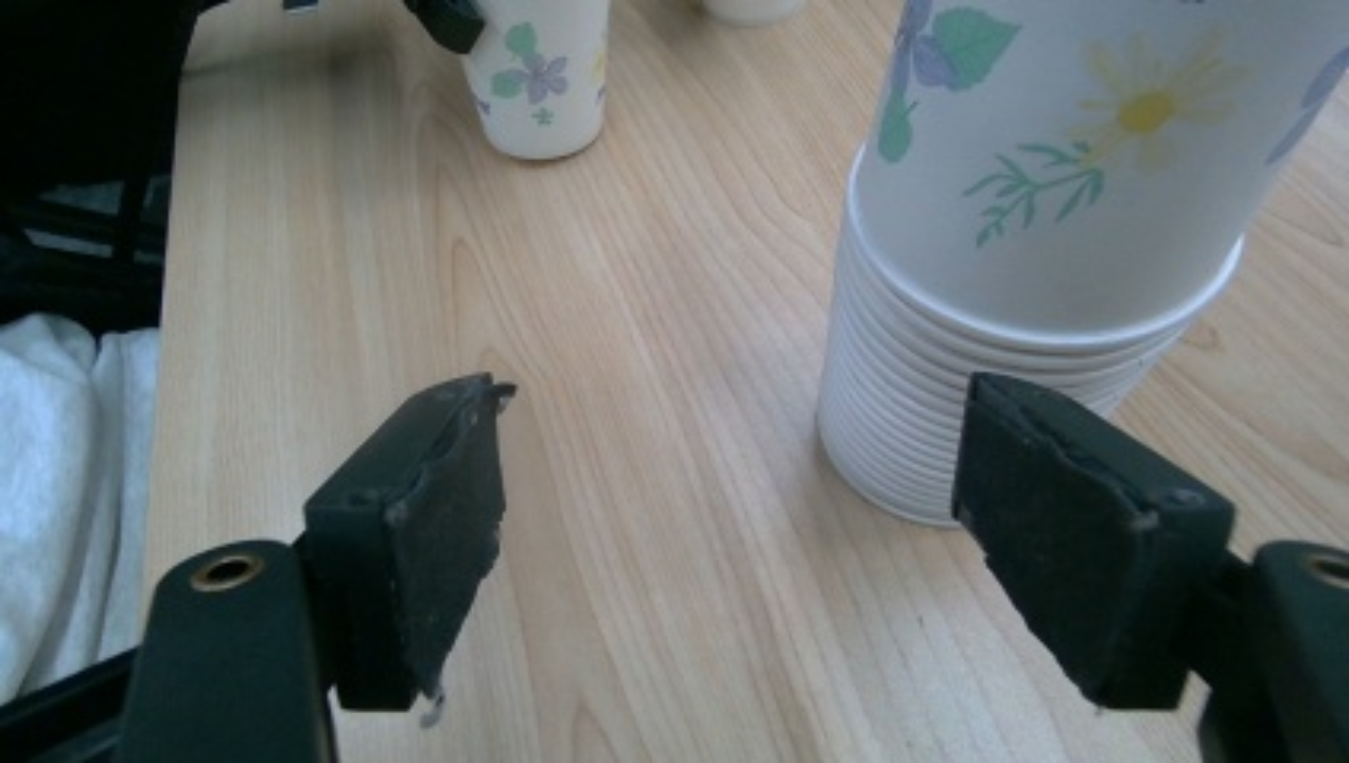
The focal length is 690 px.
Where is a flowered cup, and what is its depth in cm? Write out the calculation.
Position in the image: (536, 55)
Opposite edges: (469, 79), (602, 79)
Size in the image = 602 - 469 = 133 px
Actual size ≈ 5.3 cm
Distance = focal length * actual size / size in the image = 690 * 5.3 / 133 = 27.5 cm
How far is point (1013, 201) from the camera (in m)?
0.103
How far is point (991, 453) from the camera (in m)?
0.090
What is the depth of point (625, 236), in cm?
27.3
